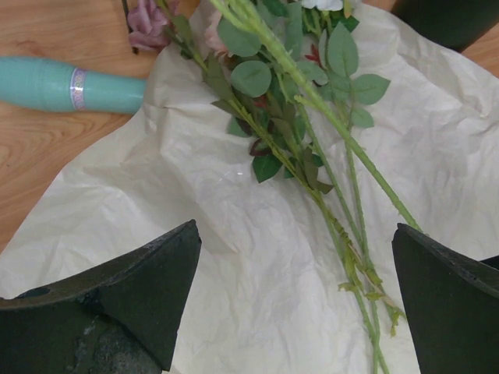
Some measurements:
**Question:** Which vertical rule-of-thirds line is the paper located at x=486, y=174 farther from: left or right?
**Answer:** Left

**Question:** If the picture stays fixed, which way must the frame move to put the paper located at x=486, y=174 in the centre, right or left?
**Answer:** Right

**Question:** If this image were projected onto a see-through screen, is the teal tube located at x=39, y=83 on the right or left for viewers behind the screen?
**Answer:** Right

